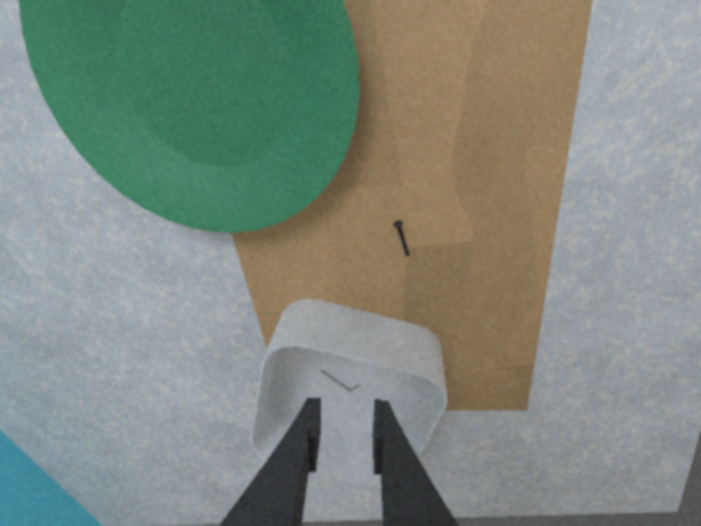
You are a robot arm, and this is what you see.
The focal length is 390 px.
> From the spot at pixel 9,230, how far is the plate near 202,100?
22.7 cm
> From the hex key near 341,383, how far is the bolt near 402,235?
17.5 cm
> From the spot at pixel 656,348, how far is the spot at pixel 492,418?
16.2 cm
> From the spot at pixel 69,177, how far is the spot at pixel 573,520?
249.9 cm
